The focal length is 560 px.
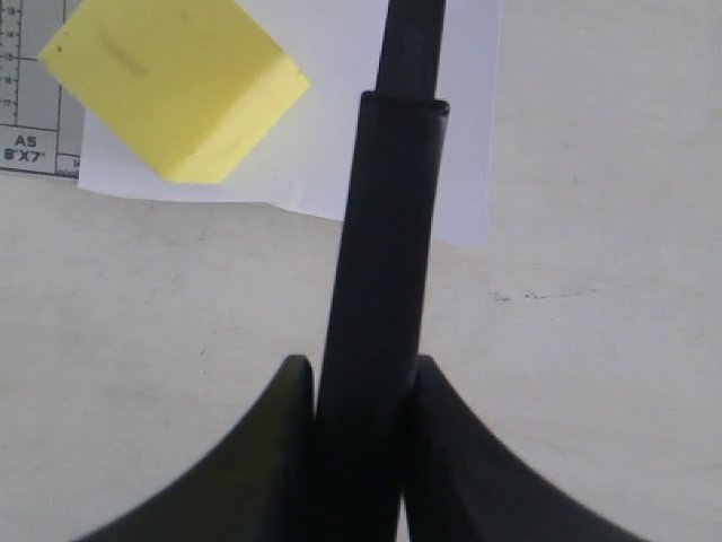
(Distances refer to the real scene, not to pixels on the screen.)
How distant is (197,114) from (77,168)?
0.334 feet

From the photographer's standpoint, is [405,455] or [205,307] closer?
[405,455]

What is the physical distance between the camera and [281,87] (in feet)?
0.667

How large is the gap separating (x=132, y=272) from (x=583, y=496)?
0.857 ft

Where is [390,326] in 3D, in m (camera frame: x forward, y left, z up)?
(0.092, -0.006, -0.014)

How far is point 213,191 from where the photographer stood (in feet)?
0.816

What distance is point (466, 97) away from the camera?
9.47 inches

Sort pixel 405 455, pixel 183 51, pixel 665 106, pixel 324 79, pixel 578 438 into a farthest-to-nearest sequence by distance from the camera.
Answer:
pixel 578 438 > pixel 665 106 > pixel 324 79 > pixel 183 51 > pixel 405 455

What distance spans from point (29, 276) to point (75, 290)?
0.085 ft

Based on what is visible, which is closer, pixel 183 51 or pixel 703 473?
pixel 183 51

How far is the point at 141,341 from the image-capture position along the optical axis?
30.2 centimetres

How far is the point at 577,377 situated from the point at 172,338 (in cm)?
21.0

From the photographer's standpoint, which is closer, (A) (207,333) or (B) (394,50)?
(B) (394,50)

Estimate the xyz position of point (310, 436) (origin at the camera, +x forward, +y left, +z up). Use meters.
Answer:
(0.088, 0.007, -0.031)

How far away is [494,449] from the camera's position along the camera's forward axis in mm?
78

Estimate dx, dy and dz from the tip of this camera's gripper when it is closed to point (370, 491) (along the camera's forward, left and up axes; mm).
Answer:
(-33, -2, -5)

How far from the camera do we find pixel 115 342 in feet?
0.995

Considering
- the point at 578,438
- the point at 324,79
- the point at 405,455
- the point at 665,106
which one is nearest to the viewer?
the point at 405,455

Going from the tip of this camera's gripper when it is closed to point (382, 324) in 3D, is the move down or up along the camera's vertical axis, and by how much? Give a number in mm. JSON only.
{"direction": "up", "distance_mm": 20}

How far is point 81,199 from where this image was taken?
0.970 ft

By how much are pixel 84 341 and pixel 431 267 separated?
19.1cm

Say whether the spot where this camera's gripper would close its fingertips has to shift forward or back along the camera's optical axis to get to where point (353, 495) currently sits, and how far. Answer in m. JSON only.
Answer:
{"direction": "back", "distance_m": 0.032}

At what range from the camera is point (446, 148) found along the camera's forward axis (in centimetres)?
24.0

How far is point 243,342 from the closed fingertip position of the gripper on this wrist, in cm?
18.6

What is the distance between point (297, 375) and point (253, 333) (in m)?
0.199

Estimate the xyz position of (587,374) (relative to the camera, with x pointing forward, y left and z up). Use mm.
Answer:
(281, -116, -67)

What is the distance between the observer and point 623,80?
26.4 centimetres
